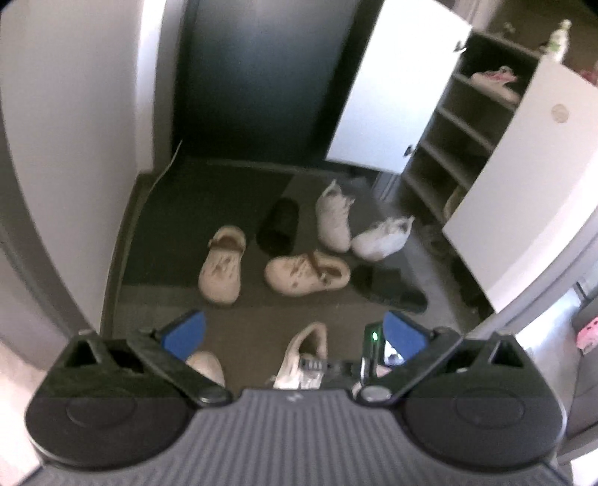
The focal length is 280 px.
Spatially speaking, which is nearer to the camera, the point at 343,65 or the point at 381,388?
the point at 381,388

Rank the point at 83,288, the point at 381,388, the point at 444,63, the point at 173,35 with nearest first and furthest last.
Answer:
the point at 381,388 → the point at 83,288 → the point at 173,35 → the point at 444,63

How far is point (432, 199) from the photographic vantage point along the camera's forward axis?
3.429ft

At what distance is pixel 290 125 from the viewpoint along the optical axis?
1.111m

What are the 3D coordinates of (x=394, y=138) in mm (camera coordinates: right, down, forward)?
(410, -443, 1024)

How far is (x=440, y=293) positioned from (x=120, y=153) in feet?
3.882

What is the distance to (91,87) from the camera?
0.359m

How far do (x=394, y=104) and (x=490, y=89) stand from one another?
38.7 centimetres

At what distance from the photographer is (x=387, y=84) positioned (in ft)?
2.759

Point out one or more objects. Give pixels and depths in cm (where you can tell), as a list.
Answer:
- dark door [262, 75]: 92.2 cm
- open shoe cabinet [460, 131]
- pale shoe [493, 80]: 62.5 cm
- clogs [222, 265]: 68.9 cm

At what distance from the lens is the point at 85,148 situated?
40.4 centimetres

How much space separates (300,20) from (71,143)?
2.945 ft

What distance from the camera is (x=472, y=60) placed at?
2.454ft

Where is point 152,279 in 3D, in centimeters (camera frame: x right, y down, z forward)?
(-38.6, 8.9, 68.2)

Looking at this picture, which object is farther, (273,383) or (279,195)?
(279,195)

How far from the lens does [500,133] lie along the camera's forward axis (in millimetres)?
868

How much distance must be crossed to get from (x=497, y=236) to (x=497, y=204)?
0.102 meters

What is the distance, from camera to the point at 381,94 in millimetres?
870
